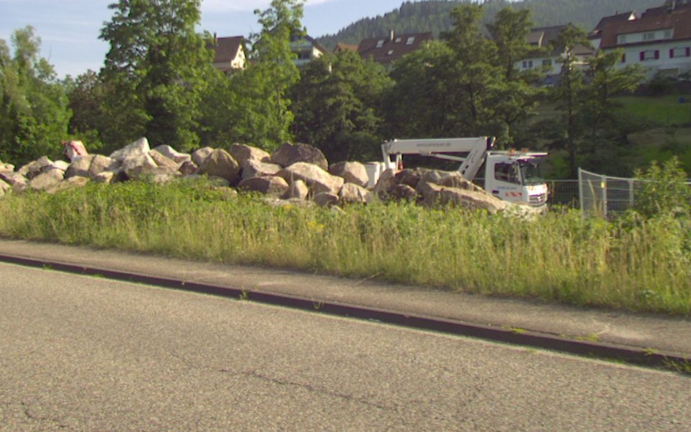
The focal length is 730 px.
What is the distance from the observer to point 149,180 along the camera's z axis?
16.0 meters

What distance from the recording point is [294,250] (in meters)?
9.65

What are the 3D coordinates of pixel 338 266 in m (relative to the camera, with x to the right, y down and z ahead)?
(-0.10, 0.59, 9.09)

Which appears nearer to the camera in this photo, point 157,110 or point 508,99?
point 157,110

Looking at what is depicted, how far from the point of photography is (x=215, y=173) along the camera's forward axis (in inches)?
633

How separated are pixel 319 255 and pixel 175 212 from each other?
14.0ft

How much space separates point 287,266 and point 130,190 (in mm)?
7476

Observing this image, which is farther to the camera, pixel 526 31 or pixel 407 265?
pixel 526 31

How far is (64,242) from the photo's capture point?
12313 millimetres

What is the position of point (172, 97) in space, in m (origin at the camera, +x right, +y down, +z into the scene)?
(-10.11, -6.68, 41.54)

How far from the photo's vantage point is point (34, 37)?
48.7m

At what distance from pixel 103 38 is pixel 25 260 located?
31.4 m

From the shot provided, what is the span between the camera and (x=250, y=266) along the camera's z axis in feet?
31.8

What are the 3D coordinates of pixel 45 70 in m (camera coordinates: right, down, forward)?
(-21.77, -10.21, 50.88)

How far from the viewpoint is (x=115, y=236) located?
39.7ft

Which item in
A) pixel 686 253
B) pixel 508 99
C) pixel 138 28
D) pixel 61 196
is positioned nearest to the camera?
pixel 686 253

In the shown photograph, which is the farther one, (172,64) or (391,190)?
(172,64)

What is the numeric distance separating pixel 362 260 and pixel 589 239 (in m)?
2.66

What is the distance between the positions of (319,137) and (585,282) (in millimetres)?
72406

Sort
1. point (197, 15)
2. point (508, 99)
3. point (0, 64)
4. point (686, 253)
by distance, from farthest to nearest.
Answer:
point (508, 99) > point (0, 64) > point (197, 15) > point (686, 253)

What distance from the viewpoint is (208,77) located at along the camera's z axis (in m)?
42.5

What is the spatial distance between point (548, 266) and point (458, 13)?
2724 inches

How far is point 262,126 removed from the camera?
3915 centimetres
